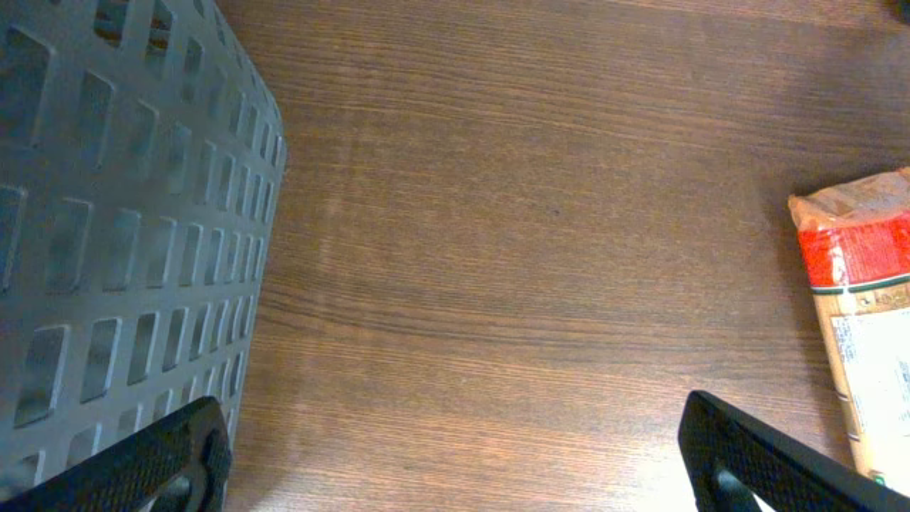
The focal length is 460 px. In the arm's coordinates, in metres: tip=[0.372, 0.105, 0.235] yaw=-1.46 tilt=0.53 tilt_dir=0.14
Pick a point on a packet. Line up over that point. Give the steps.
Packet: pixel (862, 315)
Going straight down, the gripper lands at: (460, 327)
Gap right in the picture ≈ 0.267 m
Gap up in the picture ≈ 0.015 m
Picture right, in the arm's axes = (cos(yaw), sin(yaw)) = (cos(-1.46), sin(-1.46)) = (0.111, -0.994)
Picture up, in the arm's axes = (-sin(yaw), cos(yaw)) = (0.994, 0.111)
Move = gap right × picture right + gap up × picture up = 0.267 × (0.111, -0.994) + 0.015 × (0.994, 0.111) = (0.045, -0.264) m
Target = tip + move = (0.372, 0.105) + (0.045, -0.264) = (0.417, -0.159) m
Distance to move = √(0.045² + (-0.264)²) = 0.268 m
Lined up already (within 0.02 m)? 0.268 ≥ 0.02, so no
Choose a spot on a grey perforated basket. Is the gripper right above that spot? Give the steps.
Grey perforated basket: pixel (114, 214)
Going straight down, the gripper lands at: (460, 327)
Gap right in the picture ≈ -0.125 m
Gap up in the picture ≈ 0.053 m
Picture right, in the arm's axes = (cos(yaw), sin(yaw)) = (cos(-1.46), sin(-1.46)) = (0.111, -0.994)
Picture up, in the arm's axes = (-sin(yaw), cos(yaw)) = (0.994, 0.111)
Move = gap right × picture right + gap up × picture up = -0.125 × (0.111, -0.994) + 0.053 × (0.994, 0.111) = (0.039, 0.130) m
Target = tip + move = (0.372, 0.105) + (0.039, 0.130) = (0.411, 0.235) m
Distance to move = √(0.039² + 0.130²) = 0.136 m
Lined up (within 0.02 m)? 0.136 ≥ 0.02, so no
